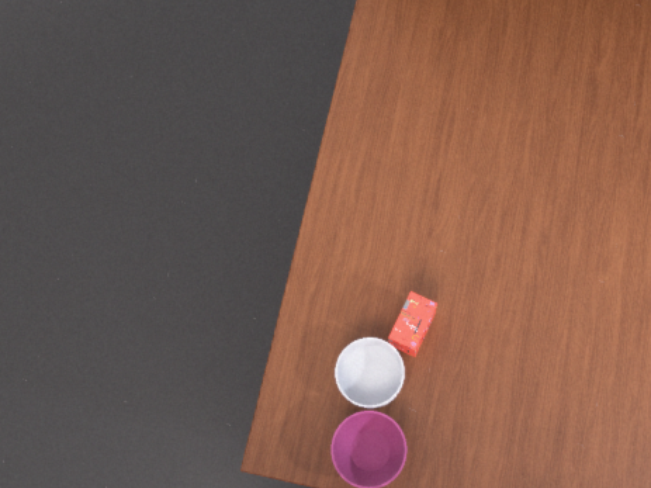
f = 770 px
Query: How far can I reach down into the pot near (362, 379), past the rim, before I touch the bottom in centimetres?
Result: 4.3
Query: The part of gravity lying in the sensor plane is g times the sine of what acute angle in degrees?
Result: 18
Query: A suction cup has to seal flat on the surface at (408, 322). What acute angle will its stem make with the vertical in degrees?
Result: 0
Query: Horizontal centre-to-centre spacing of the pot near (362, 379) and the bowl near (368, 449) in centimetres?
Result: 11.1
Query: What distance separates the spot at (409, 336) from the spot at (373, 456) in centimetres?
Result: 18.9
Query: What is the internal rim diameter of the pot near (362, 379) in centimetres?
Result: 9.7
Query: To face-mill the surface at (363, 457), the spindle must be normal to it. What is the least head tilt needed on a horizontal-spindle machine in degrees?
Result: 89
